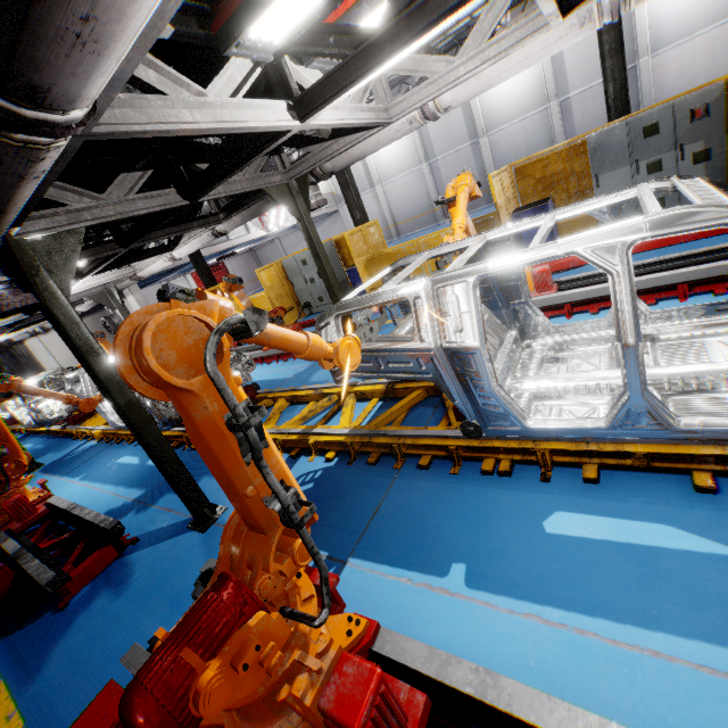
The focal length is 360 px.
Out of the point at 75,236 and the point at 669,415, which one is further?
the point at 75,236

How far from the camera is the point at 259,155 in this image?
12.4 ft

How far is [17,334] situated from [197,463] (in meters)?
13.1

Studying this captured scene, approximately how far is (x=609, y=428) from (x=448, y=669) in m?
1.78

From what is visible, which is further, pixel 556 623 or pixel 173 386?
pixel 556 623

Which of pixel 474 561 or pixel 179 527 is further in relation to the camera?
pixel 179 527

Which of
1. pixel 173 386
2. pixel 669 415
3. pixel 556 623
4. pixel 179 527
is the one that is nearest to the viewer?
pixel 173 386

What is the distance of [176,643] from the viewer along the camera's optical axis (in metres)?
1.46

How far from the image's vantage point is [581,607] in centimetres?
213

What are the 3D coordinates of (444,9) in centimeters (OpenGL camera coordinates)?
(55, 244, -251)

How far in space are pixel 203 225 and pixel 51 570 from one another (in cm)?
568

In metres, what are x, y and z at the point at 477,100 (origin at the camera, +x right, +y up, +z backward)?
(6.77, 15.75, -21.77)

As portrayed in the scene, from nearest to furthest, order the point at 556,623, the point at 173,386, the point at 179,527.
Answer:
the point at 173,386
the point at 556,623
the point at 179,527

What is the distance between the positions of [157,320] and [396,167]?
28589 mm

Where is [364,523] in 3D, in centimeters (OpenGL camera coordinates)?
(1, -147, -336)

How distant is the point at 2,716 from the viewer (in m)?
2.99

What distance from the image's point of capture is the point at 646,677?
1.77m

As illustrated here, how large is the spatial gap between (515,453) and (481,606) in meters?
1.38

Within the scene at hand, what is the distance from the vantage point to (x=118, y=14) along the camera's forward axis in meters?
1.08

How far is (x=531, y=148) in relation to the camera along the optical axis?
21.8 meters

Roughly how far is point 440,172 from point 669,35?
12204mm

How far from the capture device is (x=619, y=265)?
2119mm

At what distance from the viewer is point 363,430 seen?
14.2 ft
